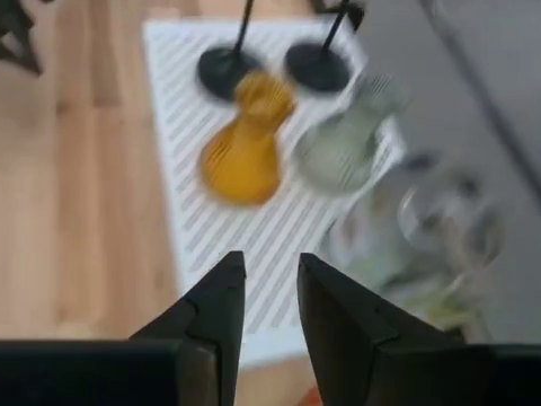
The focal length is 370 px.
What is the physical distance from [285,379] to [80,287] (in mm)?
226

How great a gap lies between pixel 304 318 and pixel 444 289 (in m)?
0.148

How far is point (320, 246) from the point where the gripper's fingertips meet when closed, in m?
0.186

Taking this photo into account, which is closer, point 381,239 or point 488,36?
point 381,239

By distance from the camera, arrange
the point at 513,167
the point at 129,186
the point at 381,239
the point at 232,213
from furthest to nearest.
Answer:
1. the point at 513,167
2. the point at 129,186
3. the point at 232,213
4. the point at 381,239

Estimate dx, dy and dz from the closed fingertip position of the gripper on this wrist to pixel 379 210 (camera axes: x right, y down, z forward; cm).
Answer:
(6.2, -1.5, 11.2)

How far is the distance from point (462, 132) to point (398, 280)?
186.0 centimetres

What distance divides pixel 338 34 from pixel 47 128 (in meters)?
0.354

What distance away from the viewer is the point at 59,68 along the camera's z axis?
46.3 cm

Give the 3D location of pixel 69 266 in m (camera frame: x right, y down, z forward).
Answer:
(-0.207, 0.065, 0.359)

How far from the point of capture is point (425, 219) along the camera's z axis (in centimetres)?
21.7

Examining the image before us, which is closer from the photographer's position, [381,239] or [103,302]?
[381,239]

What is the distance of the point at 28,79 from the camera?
44.5 cm

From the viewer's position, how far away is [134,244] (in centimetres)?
38.7

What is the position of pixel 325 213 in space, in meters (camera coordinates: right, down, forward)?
(0.044, 0.009, 0.306)

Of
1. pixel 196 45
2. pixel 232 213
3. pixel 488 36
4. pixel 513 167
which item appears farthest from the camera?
pixel 488 36

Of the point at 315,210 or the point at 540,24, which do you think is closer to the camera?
the point at 315,210

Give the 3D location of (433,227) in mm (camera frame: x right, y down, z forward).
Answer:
(92, 14, 216)

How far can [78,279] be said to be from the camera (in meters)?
0.356

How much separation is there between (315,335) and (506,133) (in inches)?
85.91

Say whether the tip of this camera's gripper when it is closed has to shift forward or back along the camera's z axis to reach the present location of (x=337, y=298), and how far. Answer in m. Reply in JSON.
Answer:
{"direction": "back", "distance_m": 0.034}

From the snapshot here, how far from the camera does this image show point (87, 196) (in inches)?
15.62

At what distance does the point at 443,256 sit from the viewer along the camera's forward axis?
20.9cm

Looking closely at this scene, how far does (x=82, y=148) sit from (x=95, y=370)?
0.448m

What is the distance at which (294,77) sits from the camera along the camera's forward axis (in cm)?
35.8

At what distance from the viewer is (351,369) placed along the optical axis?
0.223 ft

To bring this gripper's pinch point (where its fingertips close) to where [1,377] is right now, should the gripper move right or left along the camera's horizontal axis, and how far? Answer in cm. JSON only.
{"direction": "left", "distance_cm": 2.7}
